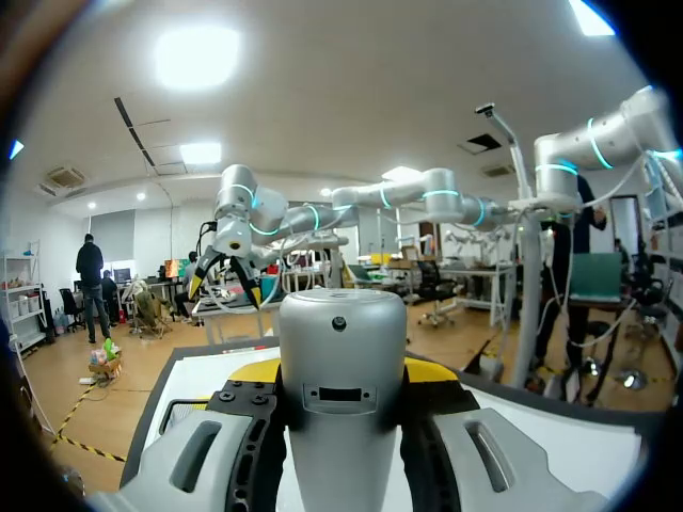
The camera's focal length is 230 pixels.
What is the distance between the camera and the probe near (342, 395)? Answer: 0.070 m
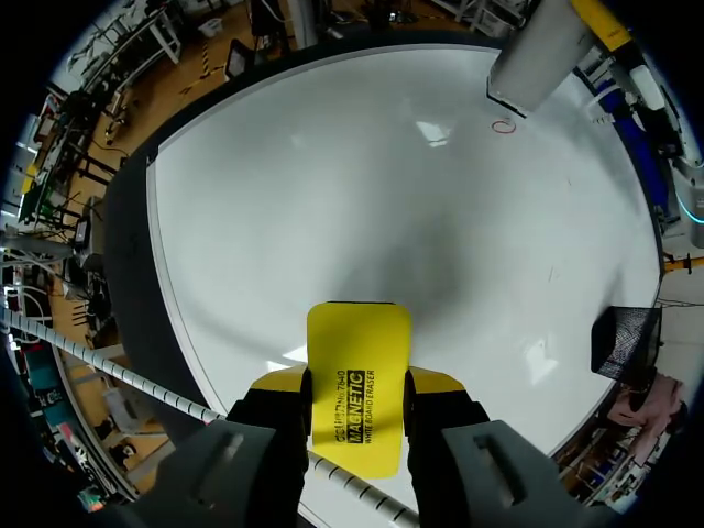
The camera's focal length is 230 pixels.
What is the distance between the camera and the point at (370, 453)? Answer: 0.089 m
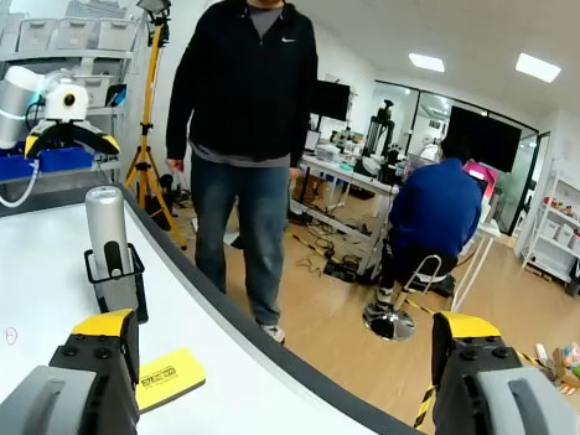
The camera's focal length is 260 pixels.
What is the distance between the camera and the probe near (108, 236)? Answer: 0.257 m
